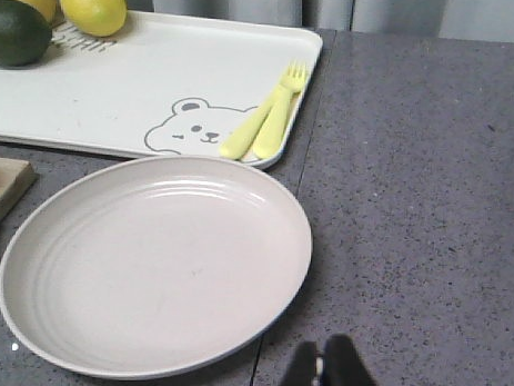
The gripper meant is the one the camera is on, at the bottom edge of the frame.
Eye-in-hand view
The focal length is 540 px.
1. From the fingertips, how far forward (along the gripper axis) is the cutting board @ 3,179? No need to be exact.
Estimated 326 millimetres.
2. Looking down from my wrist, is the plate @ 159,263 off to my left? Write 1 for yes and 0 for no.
1
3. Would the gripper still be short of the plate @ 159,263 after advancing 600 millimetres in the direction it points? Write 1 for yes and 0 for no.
0
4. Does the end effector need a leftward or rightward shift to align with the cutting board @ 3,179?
For the cutting board @ 3,179, it's left.
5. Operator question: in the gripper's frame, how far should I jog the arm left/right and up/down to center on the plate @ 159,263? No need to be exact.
The sideways and vertical offset from the gripper's axis to the plate @ 159,263 is 115 millimetres to the left and 85 millimetres down.
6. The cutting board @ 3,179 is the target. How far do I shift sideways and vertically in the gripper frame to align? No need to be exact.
You'd move 251 millimetres to the left and 43 millimetres down.
